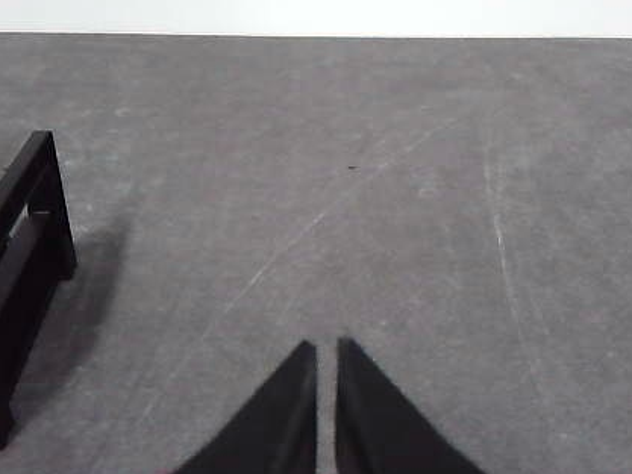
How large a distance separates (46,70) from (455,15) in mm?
407

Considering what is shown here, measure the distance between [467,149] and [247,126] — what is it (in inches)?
6.53

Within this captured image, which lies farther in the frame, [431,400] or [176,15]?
[176,15]

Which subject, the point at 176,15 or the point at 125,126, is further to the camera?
the point at 176,15

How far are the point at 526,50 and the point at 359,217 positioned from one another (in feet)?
1.28

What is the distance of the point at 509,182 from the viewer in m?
0.46

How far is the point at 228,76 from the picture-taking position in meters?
0.61

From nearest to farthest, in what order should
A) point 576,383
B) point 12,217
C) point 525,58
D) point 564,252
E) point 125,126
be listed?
point 12,217, point 576,383, point 564,252, point 125,126, point 525,58

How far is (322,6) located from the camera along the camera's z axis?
692mm

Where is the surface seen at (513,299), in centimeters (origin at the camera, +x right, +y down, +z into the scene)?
(10.1, 3.2, 35.1)

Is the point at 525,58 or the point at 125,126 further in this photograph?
the point at 525,58

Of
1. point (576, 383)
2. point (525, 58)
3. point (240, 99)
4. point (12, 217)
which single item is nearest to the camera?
point (12, 217)

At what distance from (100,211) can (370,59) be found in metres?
0.35

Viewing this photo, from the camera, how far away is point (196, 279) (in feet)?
1.17

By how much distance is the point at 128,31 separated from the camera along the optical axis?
0.70 metres

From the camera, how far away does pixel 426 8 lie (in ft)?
2.29

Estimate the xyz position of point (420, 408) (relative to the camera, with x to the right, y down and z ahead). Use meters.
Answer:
(0.044, 0.071, 0.288)

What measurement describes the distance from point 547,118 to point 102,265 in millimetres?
369

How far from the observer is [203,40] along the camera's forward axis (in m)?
0.69

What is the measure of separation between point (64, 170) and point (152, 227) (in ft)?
0.32

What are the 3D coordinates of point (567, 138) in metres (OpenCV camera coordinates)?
(0.192, -0.075, 0.518)

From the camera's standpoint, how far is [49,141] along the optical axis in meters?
0.32

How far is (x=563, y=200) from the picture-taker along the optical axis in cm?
43.8
